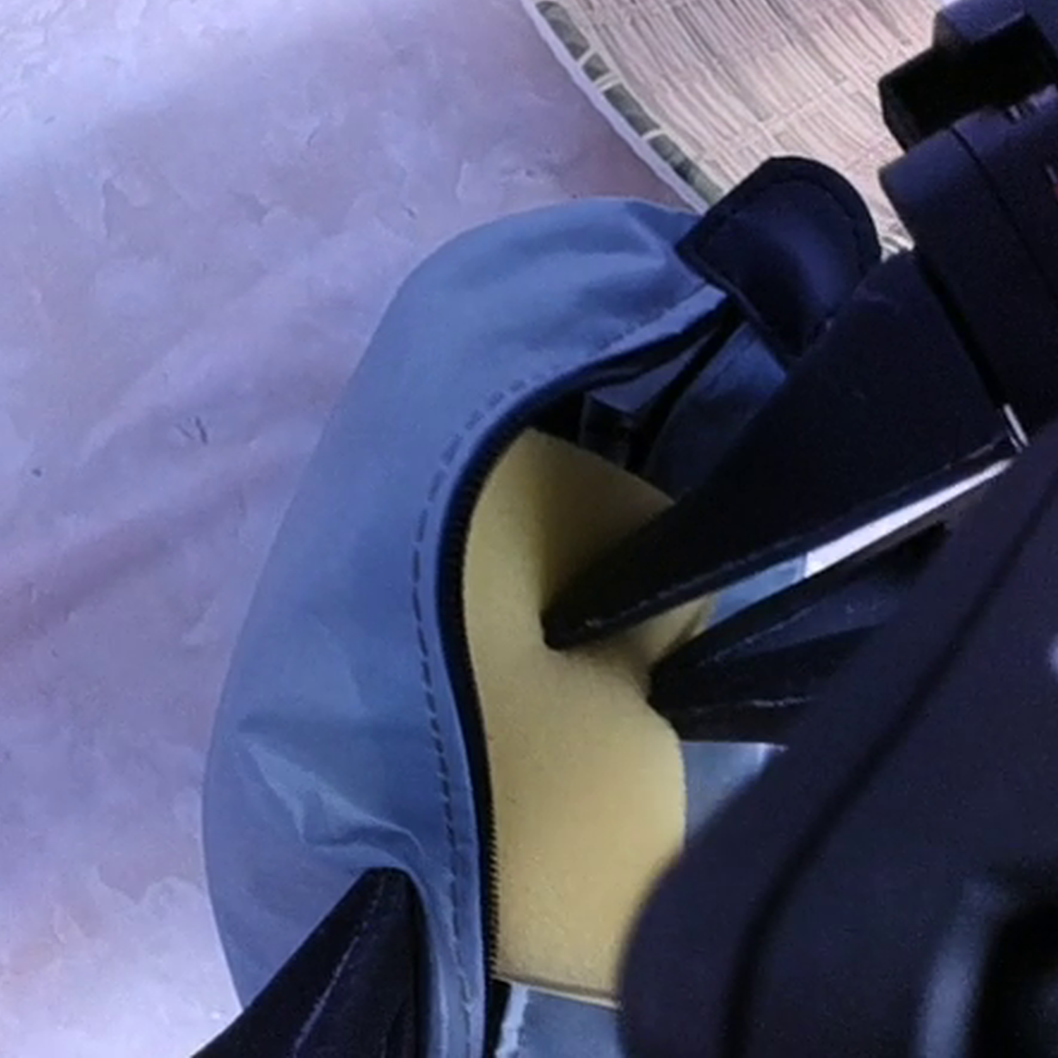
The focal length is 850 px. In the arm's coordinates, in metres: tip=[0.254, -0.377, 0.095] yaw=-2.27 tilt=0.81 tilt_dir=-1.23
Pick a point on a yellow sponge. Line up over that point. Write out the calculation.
Yellow sponge: pixel (588, 784)
Spot straight below the gripper: (543, 869)
Error right in the picture: about 0.009 m
Error up in the picture: about 0.011 m
Picture right, in the arm's axes = (cos(yaw), sin(yaw)) = (cos(-2.27), sin(-2.27)) = (-0.644, -0.765)
Picture up, in the arm's axes = (-sin(yaw), cos(yaw)) = (0.765, -0.644)
Move = error right * picture right + error up * picture up = 0.009 * (-0.644, -0.765) + 0.011 * (0.765, -0.644) = (0.003, -0.014) m
New position = tip + move = (0.254, -0.377) + (0.003, -0.014) = (0.257, -0.391) m
Length of the move = sqrt(0.003^2 + (-0.014)^2) = 0.014 m
Already lined up (within 0.02 m)? 0.014 < 0.02, so yes
